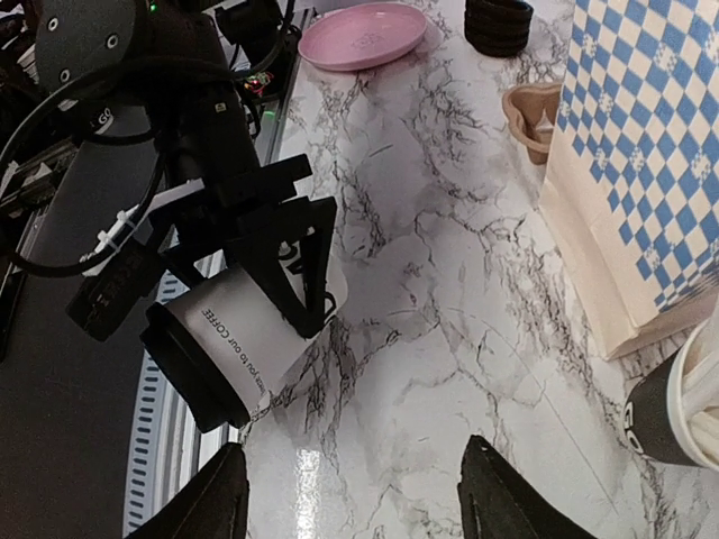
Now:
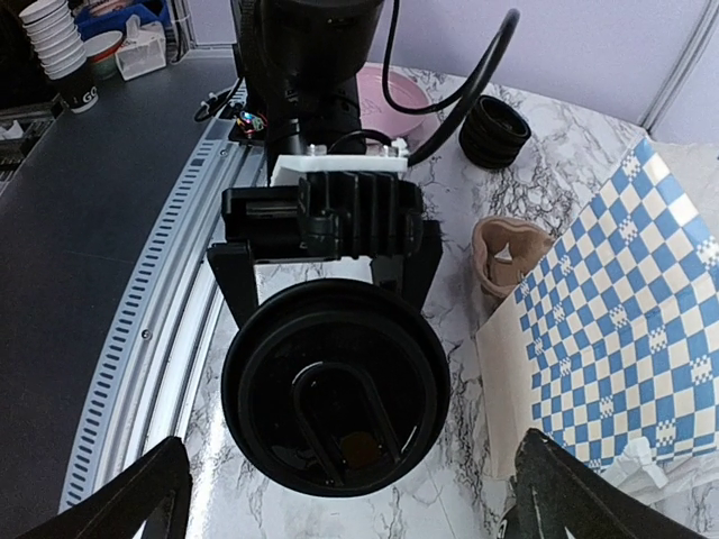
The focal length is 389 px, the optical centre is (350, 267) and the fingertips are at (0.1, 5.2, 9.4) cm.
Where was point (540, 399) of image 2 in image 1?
[625, 216]
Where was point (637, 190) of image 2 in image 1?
out of view
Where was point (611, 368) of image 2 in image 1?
[686, 120]
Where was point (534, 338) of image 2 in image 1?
[593, 154]
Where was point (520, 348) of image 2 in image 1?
[585, 177]
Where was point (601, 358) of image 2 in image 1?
[670, 119]
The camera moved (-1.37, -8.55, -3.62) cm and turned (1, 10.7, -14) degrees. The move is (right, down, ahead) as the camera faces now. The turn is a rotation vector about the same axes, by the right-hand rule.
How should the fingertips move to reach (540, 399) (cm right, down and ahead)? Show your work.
Match in image 1: (625, 216)
Lens distortion: too large to triangulate
Depth by eye ≈ 24.3 cm
Right of the camera ≈ 13.6 cm
Down from the camera ≈ 9.4 cm
From the fingertips = (right, down, depth) - fingertips = (13.6, 9.4, 24.3) - (0.1, 5.2, 9.4) = (13.5, 4.2, 14.9) cm
If I closed now, would that point be between the fingertips? no
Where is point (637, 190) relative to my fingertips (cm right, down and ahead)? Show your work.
Match in image 1: out of view, so can't triangulate
Depth by eye ≈ 15.4 cm
Right of the camera ≈ 14.3 cm
Down from the camera ≈ -3.8 cm
From the fingertips = (right, down, depth) - fingertips = (14.3, -3.8, 15.4) - (0.1, 5.2, 9.4) = (14.2, -9.0, 6.0) cm
If I closed now, would that point be between the fingertips? no
